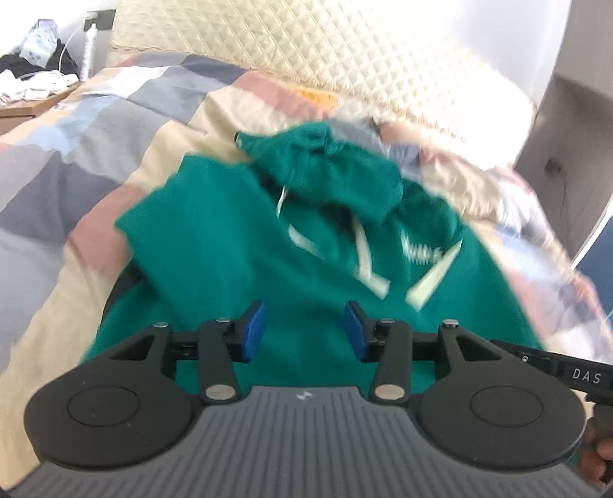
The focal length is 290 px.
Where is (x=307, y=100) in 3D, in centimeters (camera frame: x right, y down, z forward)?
(0.0, -32.4, 60.9)

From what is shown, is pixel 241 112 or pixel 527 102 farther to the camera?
pixel 527 102

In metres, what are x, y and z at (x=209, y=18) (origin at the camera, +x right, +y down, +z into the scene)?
(-0.305, -0.696, 0.659)

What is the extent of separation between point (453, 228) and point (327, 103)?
0.587 metres

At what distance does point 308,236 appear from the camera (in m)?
0.350

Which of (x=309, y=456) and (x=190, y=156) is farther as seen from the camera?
(x=190, y=156)

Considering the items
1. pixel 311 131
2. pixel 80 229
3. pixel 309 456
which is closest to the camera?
pixel 309 456

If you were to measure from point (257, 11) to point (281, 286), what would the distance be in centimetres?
87.7

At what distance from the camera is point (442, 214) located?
0.457m

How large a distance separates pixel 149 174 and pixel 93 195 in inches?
4.04

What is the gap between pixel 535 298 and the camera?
0.473 m

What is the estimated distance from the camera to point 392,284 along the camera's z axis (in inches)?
12.64

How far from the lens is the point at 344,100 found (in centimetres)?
87.5

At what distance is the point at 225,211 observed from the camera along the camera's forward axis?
0.268 meters

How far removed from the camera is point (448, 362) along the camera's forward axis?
7.0 cm

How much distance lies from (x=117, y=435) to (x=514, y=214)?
0.886 meters

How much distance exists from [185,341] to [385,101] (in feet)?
3.289

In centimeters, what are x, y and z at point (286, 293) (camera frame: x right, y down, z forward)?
(-1.6, 4.3, 23.2)

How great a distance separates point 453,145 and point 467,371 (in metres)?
1.165

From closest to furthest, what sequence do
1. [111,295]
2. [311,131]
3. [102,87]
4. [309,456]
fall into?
[309,456]
[111,295]
[311,131]
[102,87]

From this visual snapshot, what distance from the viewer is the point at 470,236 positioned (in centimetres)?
41.4

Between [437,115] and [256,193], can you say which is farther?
[437,115]

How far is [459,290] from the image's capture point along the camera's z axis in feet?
1.041
